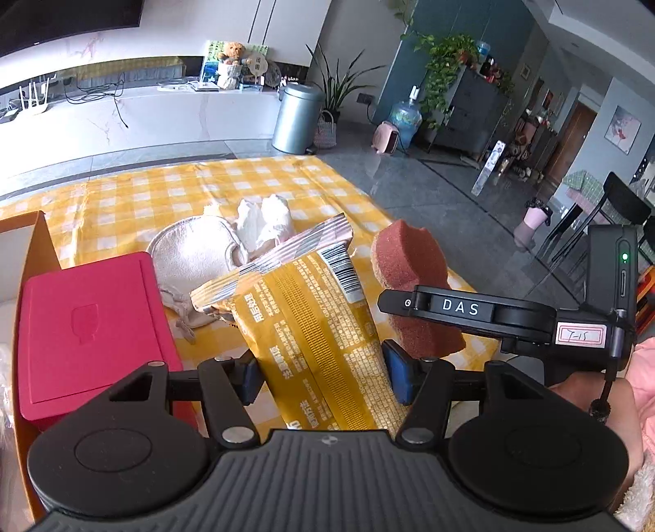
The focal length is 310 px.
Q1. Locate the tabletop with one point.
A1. column 135, row 197

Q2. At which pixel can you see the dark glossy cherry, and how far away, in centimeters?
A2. I'd need a view that shows the dark glossy cherry, and this one doesn't.

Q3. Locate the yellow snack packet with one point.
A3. column 314, row 327

